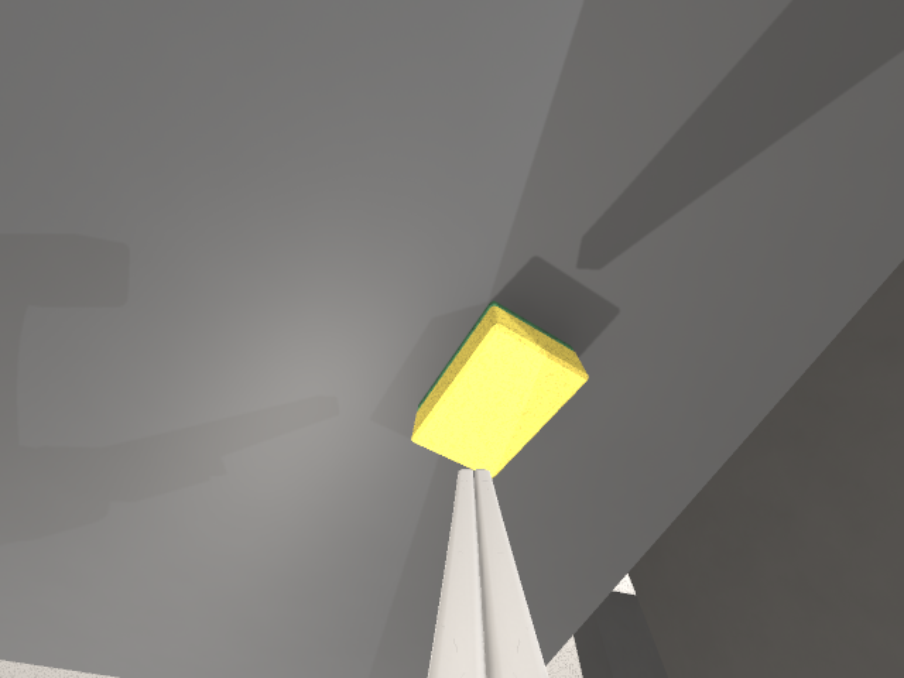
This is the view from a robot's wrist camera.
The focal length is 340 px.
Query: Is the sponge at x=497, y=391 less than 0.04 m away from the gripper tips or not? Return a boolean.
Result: False
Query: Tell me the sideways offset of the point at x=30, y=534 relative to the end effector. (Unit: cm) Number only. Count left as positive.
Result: 37.9
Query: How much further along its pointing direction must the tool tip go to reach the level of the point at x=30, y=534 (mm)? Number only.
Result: 96
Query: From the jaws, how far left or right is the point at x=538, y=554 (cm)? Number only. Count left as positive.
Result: -6.4
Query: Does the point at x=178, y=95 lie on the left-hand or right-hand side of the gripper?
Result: left
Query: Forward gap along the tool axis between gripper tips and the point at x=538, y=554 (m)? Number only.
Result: 0.078
